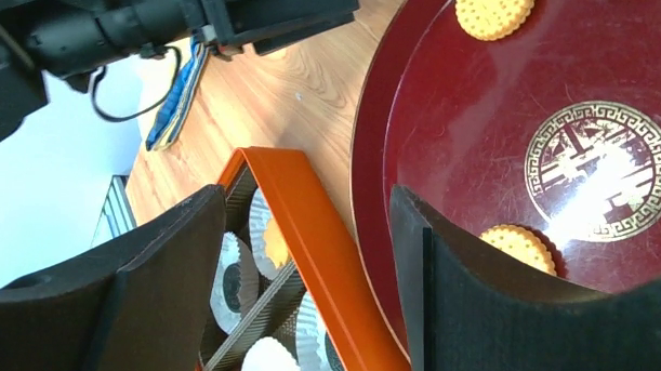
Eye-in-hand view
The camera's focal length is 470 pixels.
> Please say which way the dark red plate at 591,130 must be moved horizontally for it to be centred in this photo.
left
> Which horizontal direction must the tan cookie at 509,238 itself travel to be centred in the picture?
left
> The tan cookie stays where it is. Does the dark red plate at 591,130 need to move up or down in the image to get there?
down
